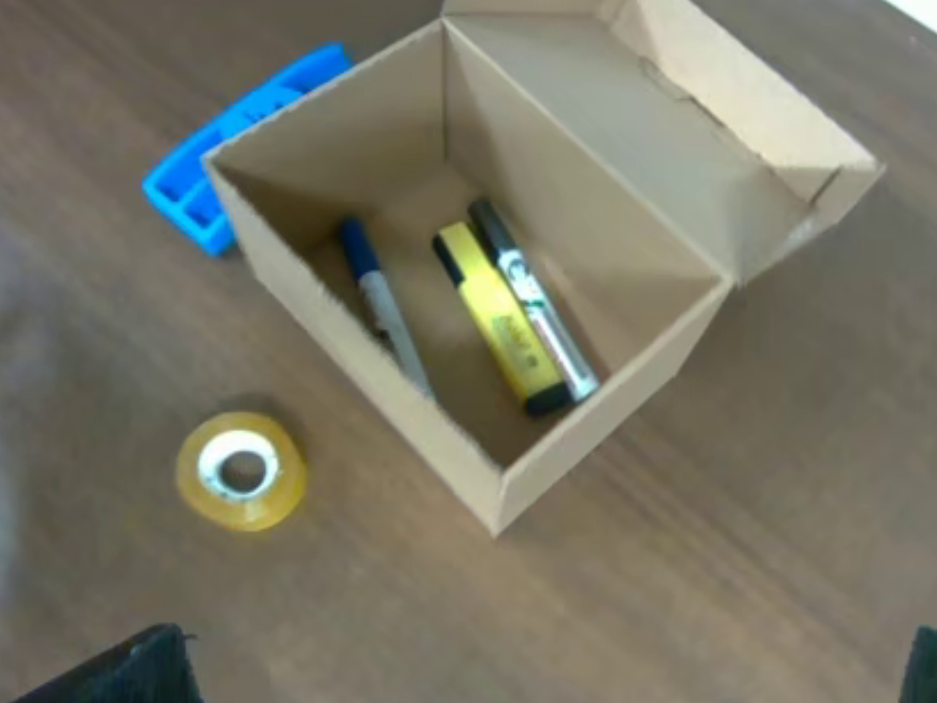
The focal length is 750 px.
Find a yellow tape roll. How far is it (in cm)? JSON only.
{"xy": [239, 463], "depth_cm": 36.9}
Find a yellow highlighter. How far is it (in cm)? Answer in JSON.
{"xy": [534, 381], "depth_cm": 38.8}
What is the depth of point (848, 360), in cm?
43.0
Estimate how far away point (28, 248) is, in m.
0.404
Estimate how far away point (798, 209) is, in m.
0.409
